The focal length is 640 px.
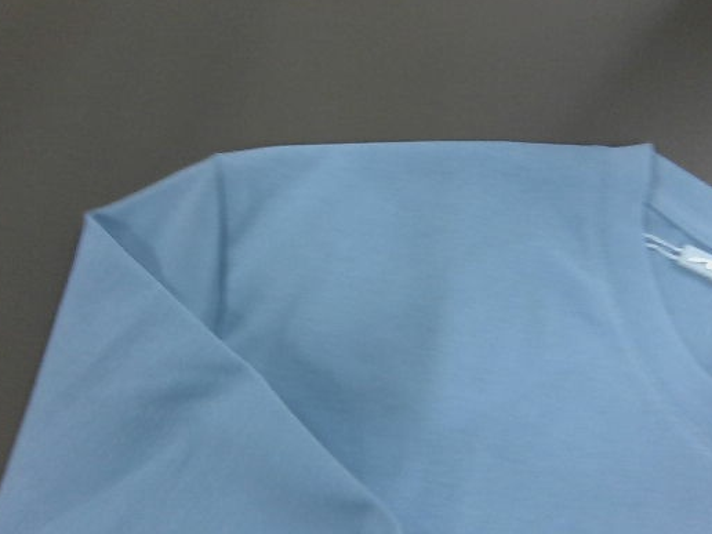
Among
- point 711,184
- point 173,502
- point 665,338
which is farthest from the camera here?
point 711,184

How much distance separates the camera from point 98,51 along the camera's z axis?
24.9 centimetres

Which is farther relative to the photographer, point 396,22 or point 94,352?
point 396,22

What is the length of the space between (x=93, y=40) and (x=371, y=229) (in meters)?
0.13

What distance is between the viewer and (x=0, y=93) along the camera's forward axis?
0.24 meters

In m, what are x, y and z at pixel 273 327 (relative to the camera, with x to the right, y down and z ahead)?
(-0.028, 0.021, 0.220)

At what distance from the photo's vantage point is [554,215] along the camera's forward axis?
0.24m

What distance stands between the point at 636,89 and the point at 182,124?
0.18m

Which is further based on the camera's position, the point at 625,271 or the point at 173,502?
the point at 625,271

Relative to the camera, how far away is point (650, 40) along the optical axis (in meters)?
0.27

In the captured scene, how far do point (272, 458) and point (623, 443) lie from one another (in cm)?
11.7

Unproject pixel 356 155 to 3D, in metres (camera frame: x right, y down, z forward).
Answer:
(0.000, -0.043, 0.243)

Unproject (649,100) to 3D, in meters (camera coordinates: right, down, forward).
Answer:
(0.120, -0.068, 0.261)

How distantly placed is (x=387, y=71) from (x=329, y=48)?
25 millimetres

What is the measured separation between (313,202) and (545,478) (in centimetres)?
12.3

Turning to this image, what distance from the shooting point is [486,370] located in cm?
22.1

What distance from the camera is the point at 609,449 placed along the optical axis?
0.22 m

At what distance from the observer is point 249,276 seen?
22.5 centimetres

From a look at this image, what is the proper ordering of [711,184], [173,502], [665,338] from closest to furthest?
[173,502], [665,338], [711,184]

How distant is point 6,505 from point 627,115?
0.26 m

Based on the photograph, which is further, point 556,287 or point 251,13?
point 251,13

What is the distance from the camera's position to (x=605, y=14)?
27.3cm

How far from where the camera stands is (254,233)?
0.755ft
